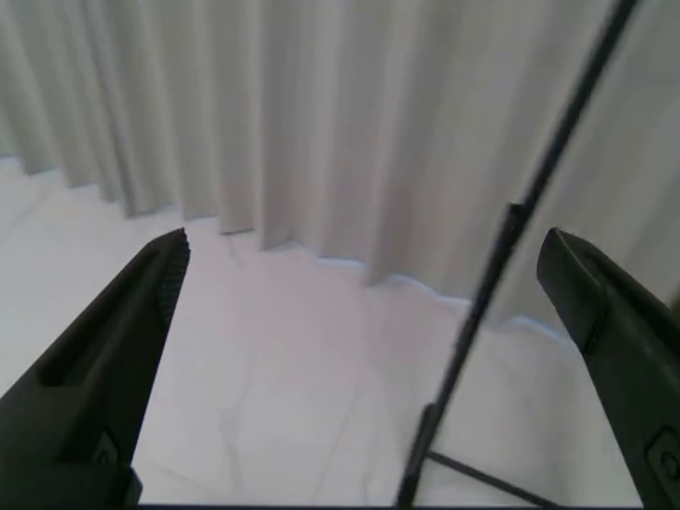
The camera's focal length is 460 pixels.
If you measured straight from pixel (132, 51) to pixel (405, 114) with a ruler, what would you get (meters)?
0.80 m

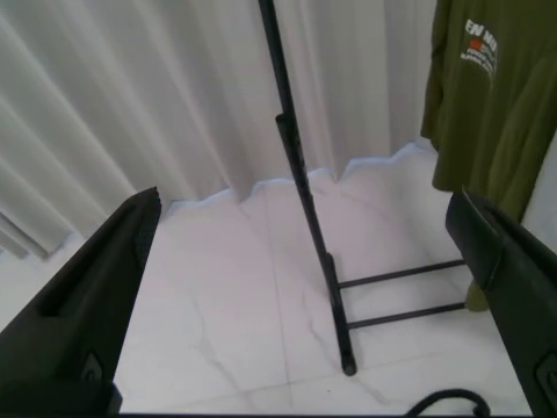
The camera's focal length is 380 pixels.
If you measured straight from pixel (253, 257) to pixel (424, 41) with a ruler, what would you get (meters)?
0.93 m

